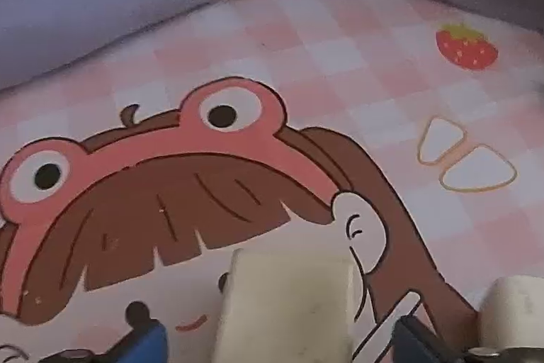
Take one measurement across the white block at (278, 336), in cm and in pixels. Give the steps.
Actual span ≈ 4.1 cm
Edge pixels: (218, 328), (352, 346)
Span in the image = √((352 − 218)² + (346 − 328)²) = 135 px
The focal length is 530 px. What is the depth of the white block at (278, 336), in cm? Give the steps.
Distance = focal length × actual span ÷ span in the image = 530 × 4.1 ÷ 135 = 16.1 cm
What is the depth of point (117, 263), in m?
0.201
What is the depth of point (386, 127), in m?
0.243
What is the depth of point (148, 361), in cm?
12.2
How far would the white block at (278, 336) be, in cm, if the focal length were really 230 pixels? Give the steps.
Distance = focal length × actual span ÷ span in the image = 230 × 4.1 ÷ 135 = 7.0 cm
